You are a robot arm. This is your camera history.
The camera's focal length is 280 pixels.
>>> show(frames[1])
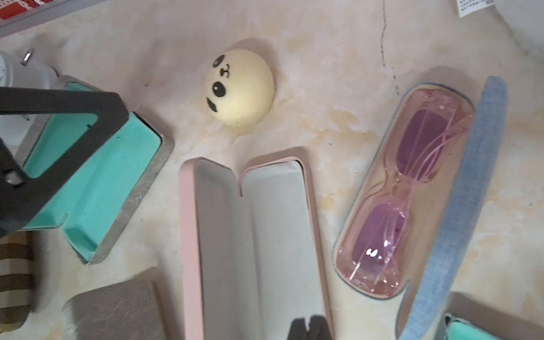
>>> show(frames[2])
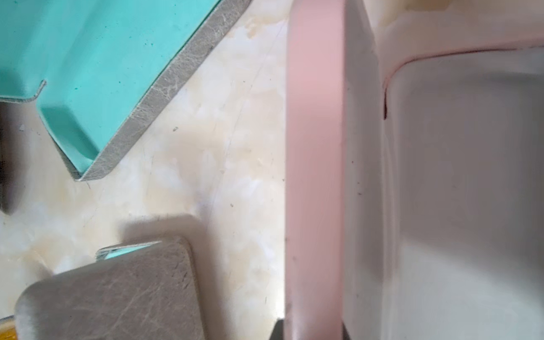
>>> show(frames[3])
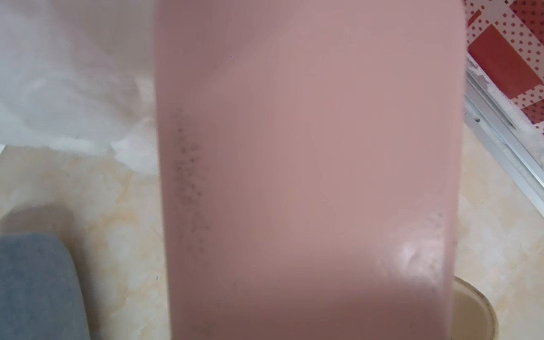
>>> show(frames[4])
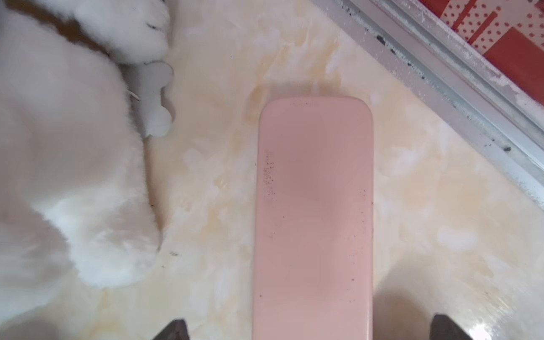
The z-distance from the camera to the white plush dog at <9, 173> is 12.4 cm.
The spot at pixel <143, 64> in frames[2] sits 19.7 cm from the camera.
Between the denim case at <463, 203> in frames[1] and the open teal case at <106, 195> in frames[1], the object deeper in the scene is the open teal case.
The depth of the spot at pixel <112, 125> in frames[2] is 21.1 cm.
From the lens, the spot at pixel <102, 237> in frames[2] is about 22.5 cm away.
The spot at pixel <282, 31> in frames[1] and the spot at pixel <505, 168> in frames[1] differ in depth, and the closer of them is the spot at pixel <505, 168> in frames[1].
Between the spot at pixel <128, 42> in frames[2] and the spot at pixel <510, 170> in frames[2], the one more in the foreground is the spot at pixel <510, 170> in frames[2].
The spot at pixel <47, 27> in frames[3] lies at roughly 13.0 cm from the camera.
